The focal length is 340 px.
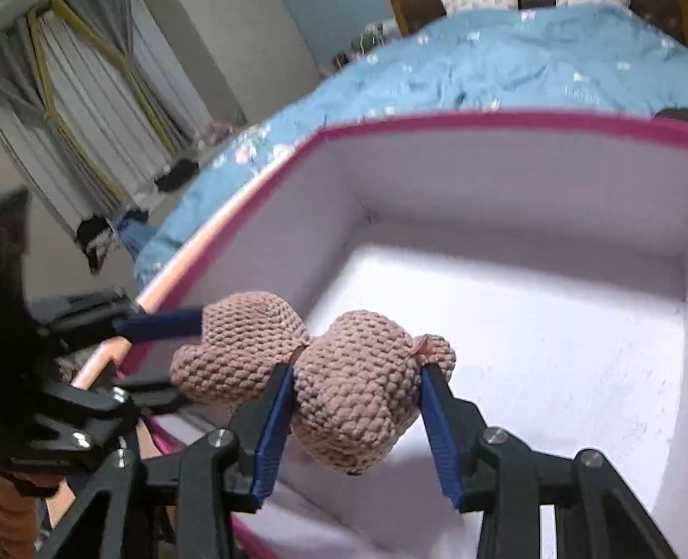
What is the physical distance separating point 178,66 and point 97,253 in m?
1.513

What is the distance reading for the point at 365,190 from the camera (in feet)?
0.963

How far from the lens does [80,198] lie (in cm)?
171.4

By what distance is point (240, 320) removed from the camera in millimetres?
144

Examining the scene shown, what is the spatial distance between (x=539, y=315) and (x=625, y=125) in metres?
0.128

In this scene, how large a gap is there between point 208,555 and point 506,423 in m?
0.163

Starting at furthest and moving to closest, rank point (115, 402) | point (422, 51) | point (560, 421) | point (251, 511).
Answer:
1. point (422, 51)
2. point (560, 421)
3. point (115, 402)
4. point (251, 511)

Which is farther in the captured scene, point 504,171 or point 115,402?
point 504,171

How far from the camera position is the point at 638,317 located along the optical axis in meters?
0.149

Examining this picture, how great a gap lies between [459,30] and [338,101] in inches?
30.57

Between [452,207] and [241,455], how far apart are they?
23.1 centimetres

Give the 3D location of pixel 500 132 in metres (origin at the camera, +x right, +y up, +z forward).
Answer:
(0.094, 0.090, 0.178)

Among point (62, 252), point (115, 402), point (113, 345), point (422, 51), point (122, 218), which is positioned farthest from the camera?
point (122, 218)

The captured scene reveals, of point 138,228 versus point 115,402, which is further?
point 138,228

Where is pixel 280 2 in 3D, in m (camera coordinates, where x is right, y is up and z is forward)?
(-0.525, 2.214, 2.023)

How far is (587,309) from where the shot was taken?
0.565 ft

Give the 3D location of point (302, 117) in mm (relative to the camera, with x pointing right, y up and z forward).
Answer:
(-143, 547, 1056)

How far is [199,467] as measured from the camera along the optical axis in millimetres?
64

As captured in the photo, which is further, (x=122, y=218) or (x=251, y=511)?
(x=122, y=218)

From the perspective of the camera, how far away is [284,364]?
117 millimetres

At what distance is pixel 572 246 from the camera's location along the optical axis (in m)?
0.202

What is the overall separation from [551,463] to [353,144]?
25.0 cm

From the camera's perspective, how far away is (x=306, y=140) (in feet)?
0.839
